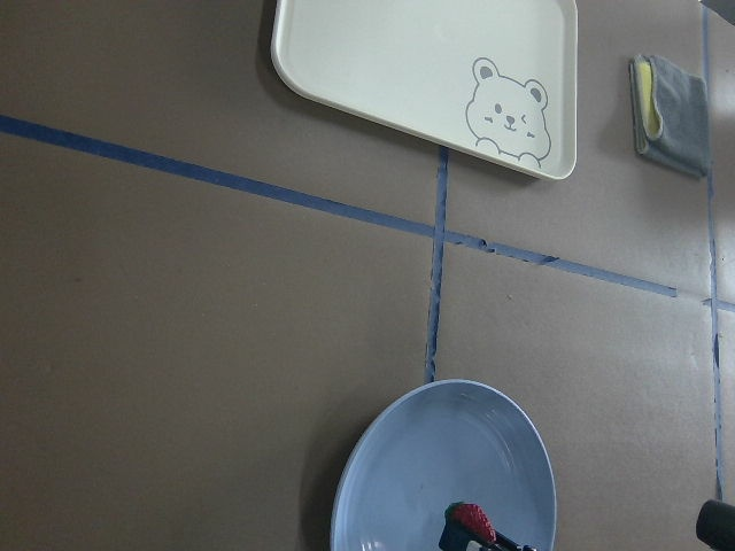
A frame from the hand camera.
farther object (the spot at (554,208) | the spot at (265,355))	the spot at (554,208)
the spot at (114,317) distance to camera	32 centimeters
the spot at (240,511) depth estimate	34 centimeters
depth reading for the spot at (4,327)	30 centimeters
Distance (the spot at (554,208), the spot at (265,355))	32 centimeters
